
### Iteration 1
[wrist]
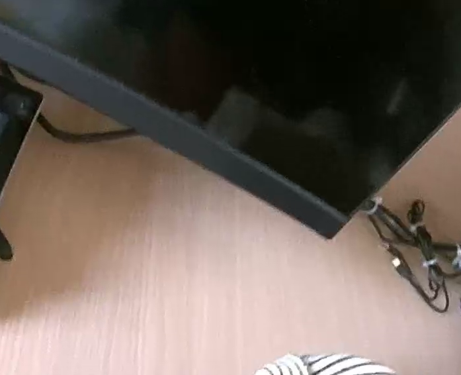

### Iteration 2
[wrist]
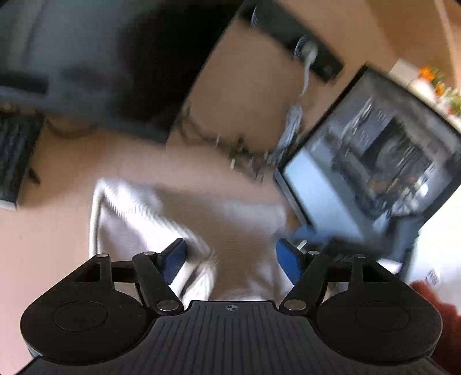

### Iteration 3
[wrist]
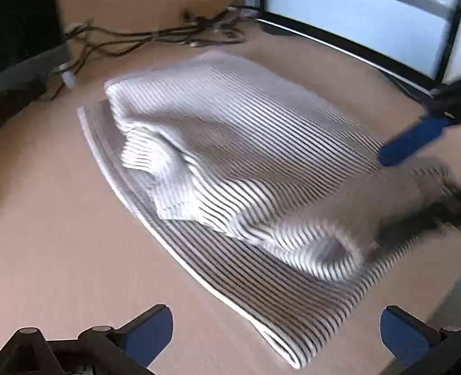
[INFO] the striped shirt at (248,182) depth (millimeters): 233
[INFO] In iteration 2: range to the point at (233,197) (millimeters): 442
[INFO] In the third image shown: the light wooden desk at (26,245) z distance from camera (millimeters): 240
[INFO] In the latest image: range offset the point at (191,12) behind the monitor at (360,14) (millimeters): 151
